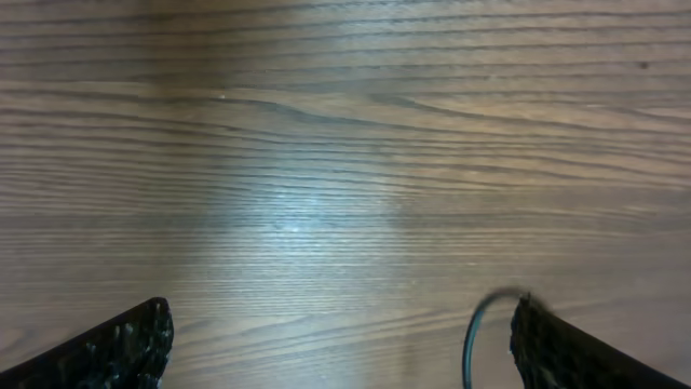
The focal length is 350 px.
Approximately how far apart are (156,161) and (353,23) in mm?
121

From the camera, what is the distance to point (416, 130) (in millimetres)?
190

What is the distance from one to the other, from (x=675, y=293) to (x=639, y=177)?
0.153 metres

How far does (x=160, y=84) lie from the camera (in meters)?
0.162

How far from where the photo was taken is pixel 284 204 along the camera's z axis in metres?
0.205

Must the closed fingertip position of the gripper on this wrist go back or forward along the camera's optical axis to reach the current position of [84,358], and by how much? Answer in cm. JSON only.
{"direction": "back", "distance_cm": 3.1}

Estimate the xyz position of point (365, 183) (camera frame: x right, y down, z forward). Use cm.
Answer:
(1.1, -0.7, 20.4)

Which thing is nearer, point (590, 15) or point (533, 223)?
point (590, 15)

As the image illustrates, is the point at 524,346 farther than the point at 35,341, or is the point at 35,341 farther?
the point at 35,341

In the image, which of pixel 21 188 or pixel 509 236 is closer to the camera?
pixel 21 188

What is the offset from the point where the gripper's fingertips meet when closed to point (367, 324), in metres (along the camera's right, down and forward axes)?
(0.017, 0.067, 0.177)

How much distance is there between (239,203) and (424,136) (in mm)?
111

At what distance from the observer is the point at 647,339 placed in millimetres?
336

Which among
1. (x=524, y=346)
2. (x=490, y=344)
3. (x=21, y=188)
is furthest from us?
(x=490, y=344)

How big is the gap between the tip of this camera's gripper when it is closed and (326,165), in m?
0.112

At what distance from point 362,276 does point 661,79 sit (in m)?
0.208

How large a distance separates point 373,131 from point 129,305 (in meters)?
0.197

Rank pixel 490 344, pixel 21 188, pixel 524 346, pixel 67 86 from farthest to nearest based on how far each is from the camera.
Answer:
pixel 490 344, pixel 21 188, pixel 67 86, pixel 524 346

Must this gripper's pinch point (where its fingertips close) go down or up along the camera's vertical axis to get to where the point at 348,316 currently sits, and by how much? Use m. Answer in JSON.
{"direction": "down", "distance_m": 0.057}

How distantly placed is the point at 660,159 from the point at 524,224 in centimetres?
9.1

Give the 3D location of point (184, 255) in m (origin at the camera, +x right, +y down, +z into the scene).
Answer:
(-0.100, 0.037, 0.216)

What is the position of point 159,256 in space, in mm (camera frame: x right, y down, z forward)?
(-115, 38, 214)

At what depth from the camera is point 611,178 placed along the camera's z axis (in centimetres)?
22.4

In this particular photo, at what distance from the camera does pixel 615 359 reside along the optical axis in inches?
2.50

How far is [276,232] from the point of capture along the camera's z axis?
215 millimetres

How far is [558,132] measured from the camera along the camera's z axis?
0.660 feet

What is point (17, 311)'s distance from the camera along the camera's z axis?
0.223 meters
